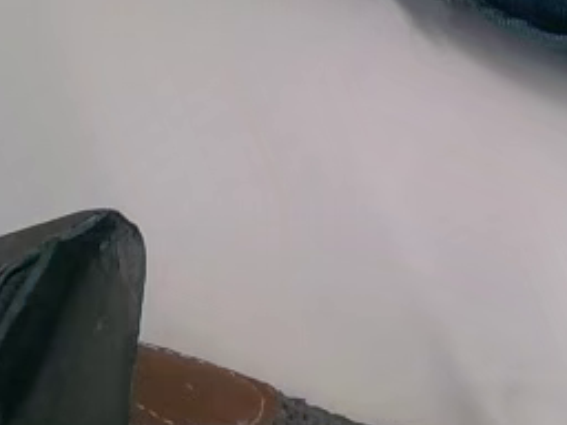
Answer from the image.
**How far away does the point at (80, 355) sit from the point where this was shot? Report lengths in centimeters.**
Measured from the camera, the point at (80, 355) is 8 cm away.

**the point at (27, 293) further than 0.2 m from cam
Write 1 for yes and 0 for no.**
0

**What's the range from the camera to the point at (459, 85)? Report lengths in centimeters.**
Looking through the camera, the point at (459, 85) is about 20 cm away.

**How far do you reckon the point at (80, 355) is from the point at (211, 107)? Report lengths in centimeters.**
A string stretched from the point at (80, 355) to the point at (211, 107) would measure 13 cm.

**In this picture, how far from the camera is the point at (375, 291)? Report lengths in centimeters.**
The depth of the point at (375, 291) is 17 cm.

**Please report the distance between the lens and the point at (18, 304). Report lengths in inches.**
The point at (18, 304) has a depth from the camera of 3 in.

